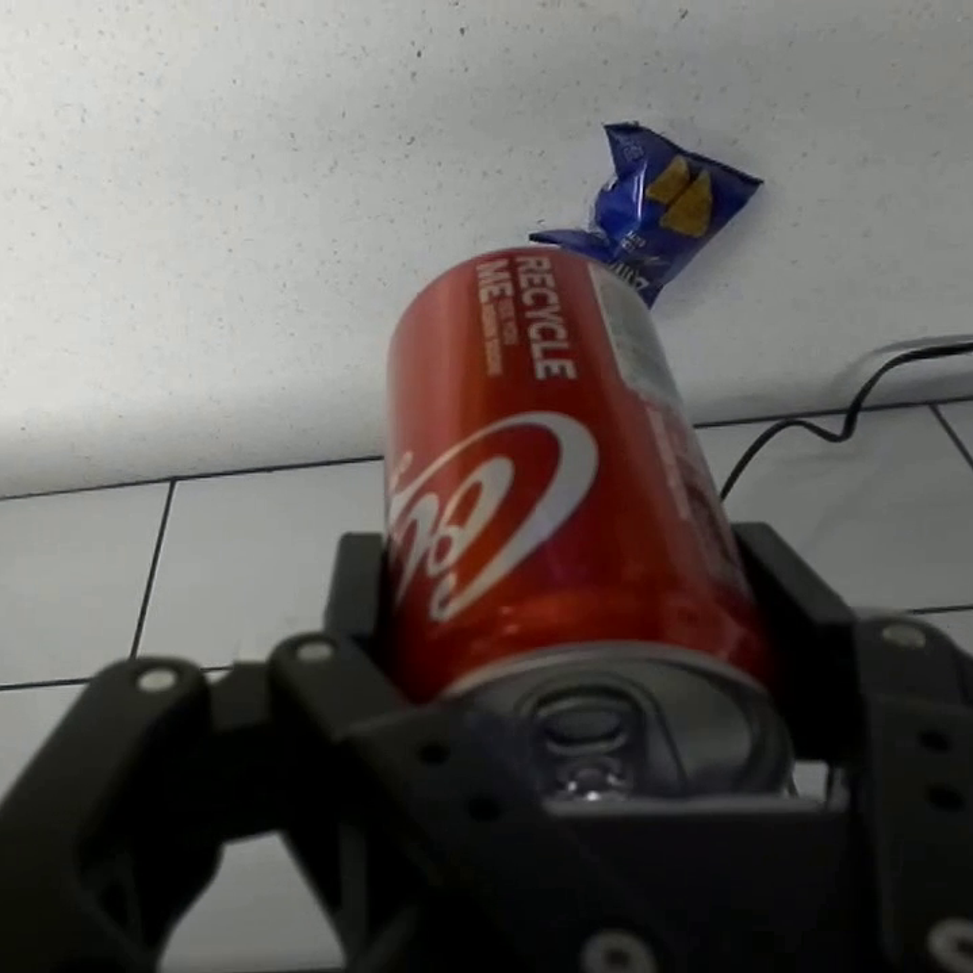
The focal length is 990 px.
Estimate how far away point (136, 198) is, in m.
0.658
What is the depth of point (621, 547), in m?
0.124
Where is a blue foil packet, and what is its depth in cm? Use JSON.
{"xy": [671, 198], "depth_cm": 58.2}
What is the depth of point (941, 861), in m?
0.078
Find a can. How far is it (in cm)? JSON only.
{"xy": [575, 620], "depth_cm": 11.8}
